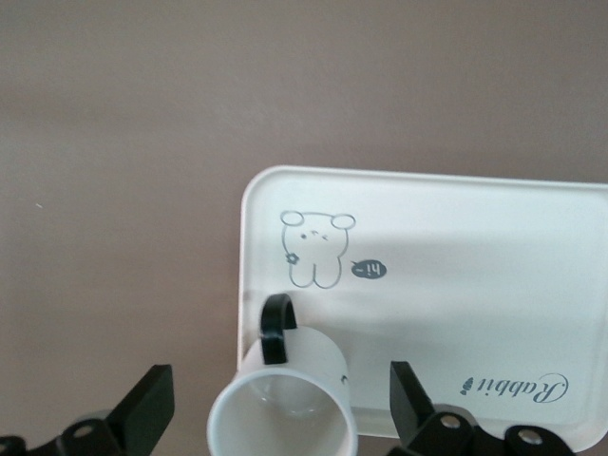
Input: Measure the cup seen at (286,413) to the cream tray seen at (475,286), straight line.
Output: ~7.5 in
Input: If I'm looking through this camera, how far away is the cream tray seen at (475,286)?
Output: ~11.6 in
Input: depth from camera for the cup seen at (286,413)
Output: ~12.4 in
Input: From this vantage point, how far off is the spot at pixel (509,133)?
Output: ~11.0 in
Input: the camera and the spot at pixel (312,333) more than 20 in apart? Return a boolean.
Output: False
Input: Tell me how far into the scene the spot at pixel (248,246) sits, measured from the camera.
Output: ~11.9 in
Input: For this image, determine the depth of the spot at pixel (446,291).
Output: ~11.7 in
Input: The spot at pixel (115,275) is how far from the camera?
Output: ~12.4 in
